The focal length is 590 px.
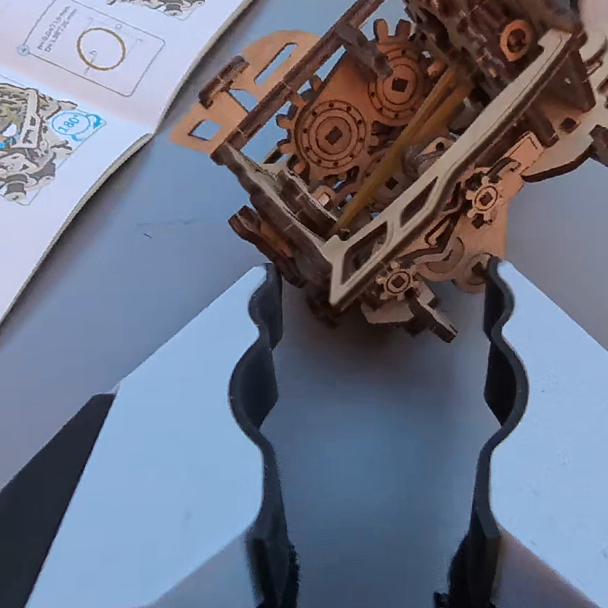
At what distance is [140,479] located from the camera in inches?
3.21

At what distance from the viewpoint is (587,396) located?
85 millimetres

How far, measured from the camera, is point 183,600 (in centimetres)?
6.7

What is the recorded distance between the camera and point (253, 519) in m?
0.073

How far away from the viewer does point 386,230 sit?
0.421 ft

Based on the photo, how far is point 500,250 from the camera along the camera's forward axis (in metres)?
0.139
